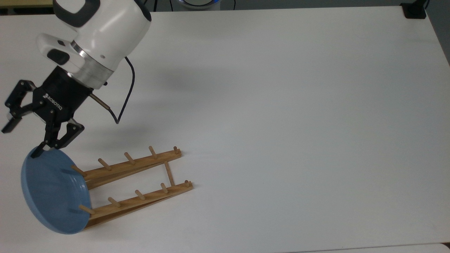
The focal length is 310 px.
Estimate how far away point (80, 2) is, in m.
0.54
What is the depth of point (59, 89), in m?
0.55
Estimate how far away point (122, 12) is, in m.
0.54
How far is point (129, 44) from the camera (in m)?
0.57
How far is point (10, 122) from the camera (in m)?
0.58
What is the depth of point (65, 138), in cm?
58.2
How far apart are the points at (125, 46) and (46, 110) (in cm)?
19.1
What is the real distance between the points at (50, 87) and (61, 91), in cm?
2.0
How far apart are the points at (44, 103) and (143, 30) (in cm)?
22.6
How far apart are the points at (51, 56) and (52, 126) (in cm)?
13.4
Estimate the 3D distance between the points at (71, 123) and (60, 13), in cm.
19.9
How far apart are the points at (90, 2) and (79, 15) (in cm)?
2.8
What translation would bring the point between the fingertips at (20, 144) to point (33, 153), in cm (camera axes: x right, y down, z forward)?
3.1, 1.7, -0.9
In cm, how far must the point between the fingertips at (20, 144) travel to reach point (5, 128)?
3.7
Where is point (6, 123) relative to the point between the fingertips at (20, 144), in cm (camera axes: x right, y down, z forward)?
-1.5, -3.9, -1.4
